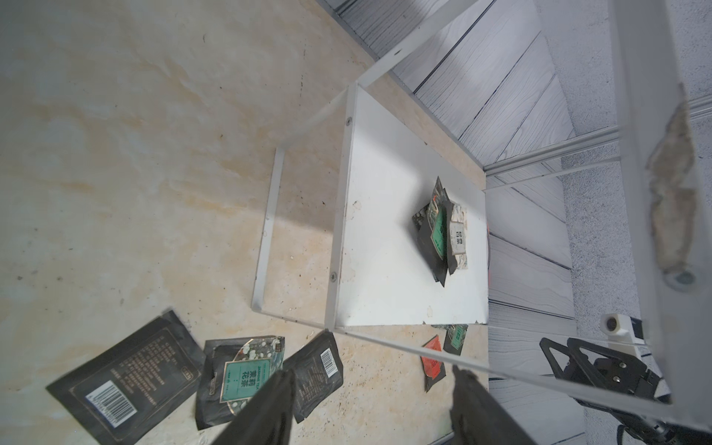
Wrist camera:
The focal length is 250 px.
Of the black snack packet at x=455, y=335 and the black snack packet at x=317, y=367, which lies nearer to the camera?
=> The black snack packet at x=317, y=367 is nearer.
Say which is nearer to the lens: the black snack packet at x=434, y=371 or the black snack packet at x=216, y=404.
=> The black snack packet at x=216, y=404 is nearer.
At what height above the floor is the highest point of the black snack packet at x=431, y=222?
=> It reaches 17.8 centimeters.
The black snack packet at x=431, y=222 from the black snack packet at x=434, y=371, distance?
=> About 40.5 centimeters apart.
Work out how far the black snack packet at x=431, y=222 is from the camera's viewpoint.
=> 25.8 centimeters.
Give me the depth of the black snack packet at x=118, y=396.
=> 21.4 centimeters, roughly.
